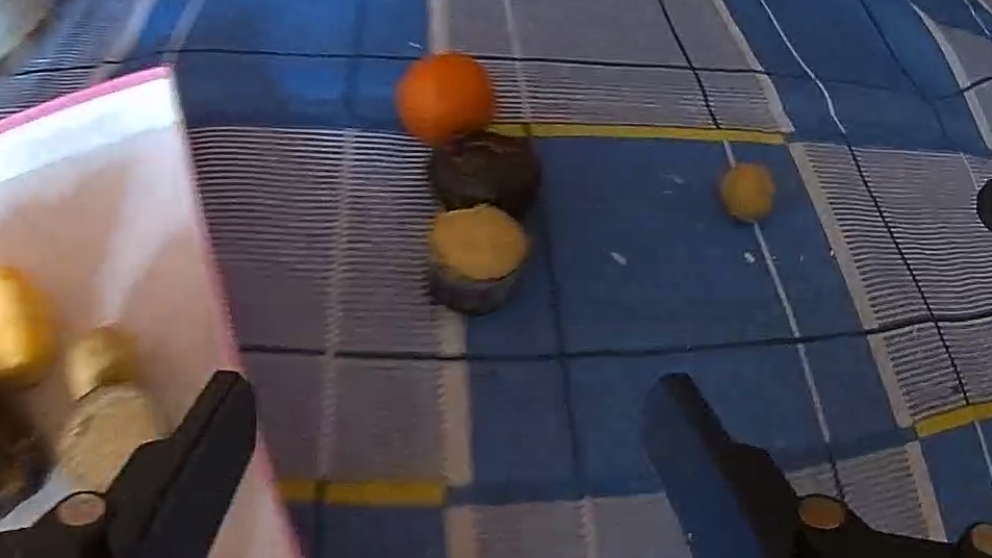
<question>Camera distance of the pale yellow fruit @ (0, 315)? Roughly is fine.</question>
<answer>approximately 17 cm</answer>
<question>will need to grip the tangerine @ (446, 95), how wide is it
Roughly is fine.</question>
<answer>approximately 4 cm</answer>
